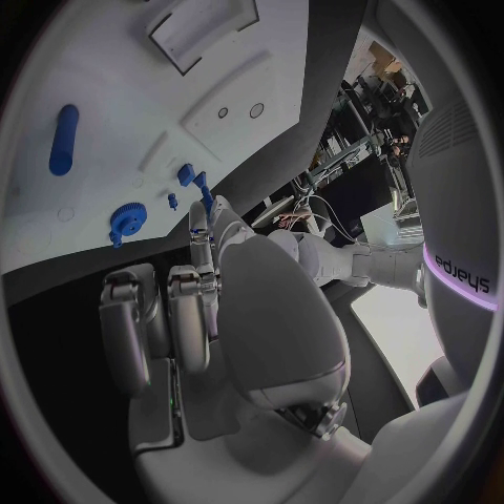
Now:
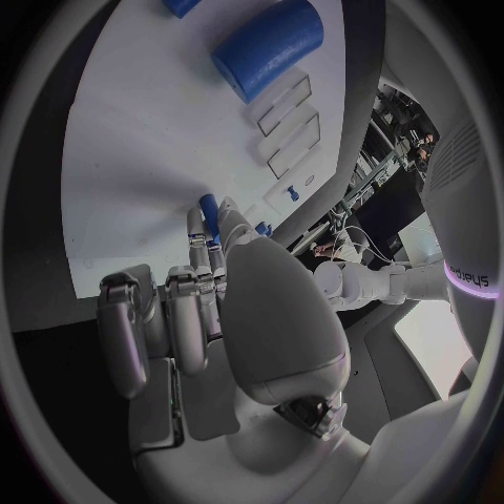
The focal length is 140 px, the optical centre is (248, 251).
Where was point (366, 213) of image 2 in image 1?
[332, 192]
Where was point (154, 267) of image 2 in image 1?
[49, 227]
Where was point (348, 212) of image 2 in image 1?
[313, 188]
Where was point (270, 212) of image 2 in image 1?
[202, 154]
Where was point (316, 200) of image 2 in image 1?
[275, 157]
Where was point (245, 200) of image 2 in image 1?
[149, 122]
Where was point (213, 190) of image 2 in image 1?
[88, 102]
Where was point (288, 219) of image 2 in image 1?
[237, 175]
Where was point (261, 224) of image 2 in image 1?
[189, 168]
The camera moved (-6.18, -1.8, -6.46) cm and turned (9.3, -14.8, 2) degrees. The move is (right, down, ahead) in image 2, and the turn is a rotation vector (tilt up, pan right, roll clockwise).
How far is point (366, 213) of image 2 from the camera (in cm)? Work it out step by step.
In image 1: (332, 192)
Lens distortion: too large to triangulate
Depth by eye: about 105.8 cm
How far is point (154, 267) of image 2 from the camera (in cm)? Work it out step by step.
In image 1: (49, 227)
Lens distortion: too large to triangulate
Depth by eye: about 17.3 cm
